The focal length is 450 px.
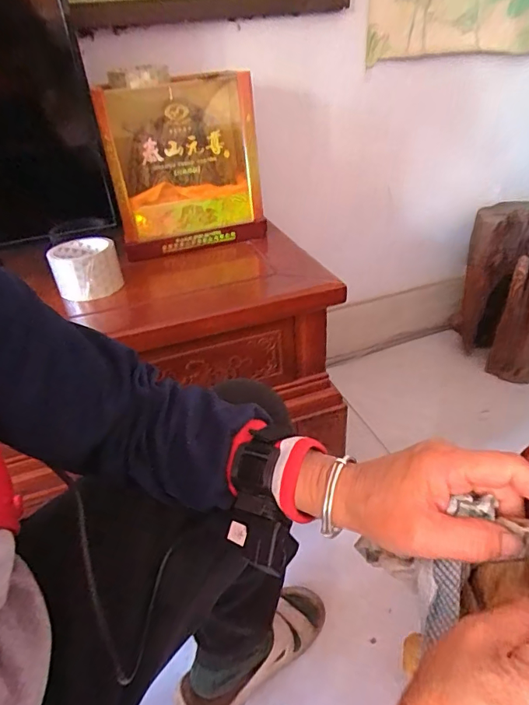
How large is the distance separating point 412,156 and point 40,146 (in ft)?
3.268

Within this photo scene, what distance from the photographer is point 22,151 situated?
1.261m

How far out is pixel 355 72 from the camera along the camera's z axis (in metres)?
1.006

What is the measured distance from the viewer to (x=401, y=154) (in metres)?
1.125

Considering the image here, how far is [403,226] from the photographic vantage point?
48.37 inches

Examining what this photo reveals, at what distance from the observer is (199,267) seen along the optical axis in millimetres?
792

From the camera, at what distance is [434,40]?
3.354 ft

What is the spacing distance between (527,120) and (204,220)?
0.939 metres

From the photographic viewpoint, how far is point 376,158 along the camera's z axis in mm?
1127

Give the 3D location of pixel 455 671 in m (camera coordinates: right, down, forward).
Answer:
(0.084, 0.140, 0.200)

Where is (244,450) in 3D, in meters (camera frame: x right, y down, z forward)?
(-0.015, 0.073, 0.341)

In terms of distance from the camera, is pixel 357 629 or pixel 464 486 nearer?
pixel 464 486

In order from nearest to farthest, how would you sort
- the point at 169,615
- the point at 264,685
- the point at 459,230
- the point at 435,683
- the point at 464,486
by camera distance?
the point at 435,683
the point at 464,486
the point at 169,615
the point at 264,685
the point at 459,230

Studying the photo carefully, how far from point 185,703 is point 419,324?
1.065 m

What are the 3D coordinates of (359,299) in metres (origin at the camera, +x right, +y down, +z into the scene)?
(0.271, -0.152, 1.293)

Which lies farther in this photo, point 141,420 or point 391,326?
point 391,326

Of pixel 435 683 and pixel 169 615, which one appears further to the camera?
pixel 169 615

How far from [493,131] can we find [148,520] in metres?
1.239

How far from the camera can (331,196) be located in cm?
119.8

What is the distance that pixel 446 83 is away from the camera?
3.441 ft

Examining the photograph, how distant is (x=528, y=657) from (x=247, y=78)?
2.433ft

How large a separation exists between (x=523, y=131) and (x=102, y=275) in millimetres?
1133

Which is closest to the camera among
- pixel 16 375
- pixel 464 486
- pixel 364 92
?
pixel 464 486
